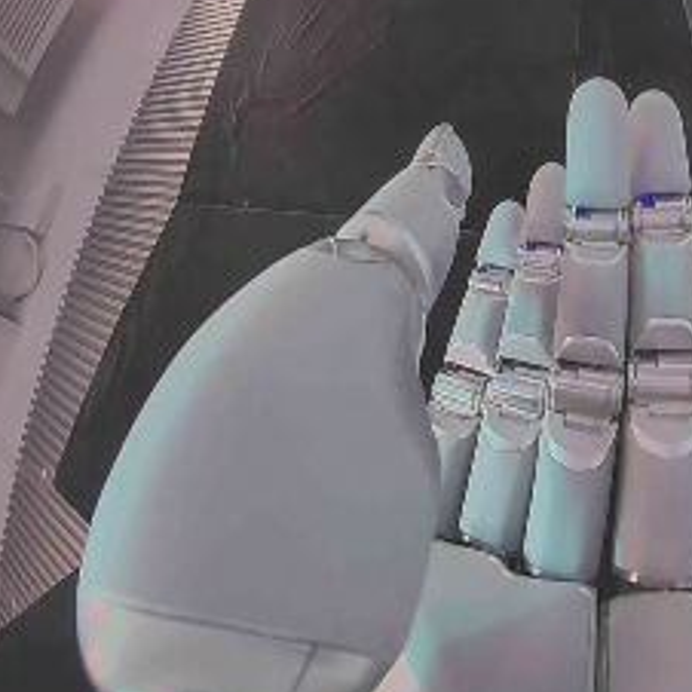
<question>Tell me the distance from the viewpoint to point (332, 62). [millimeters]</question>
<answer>1012 millimeters</answer>
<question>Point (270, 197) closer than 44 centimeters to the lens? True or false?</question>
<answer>false</answer>
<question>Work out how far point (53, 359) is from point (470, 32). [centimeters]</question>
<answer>169.7 centimeters</answer>
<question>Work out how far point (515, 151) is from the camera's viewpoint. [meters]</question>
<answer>0.756 meters</answer>
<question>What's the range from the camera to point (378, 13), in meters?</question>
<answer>0.988 meters</answer>
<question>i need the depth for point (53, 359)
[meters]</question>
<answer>1.421 meters</answer>
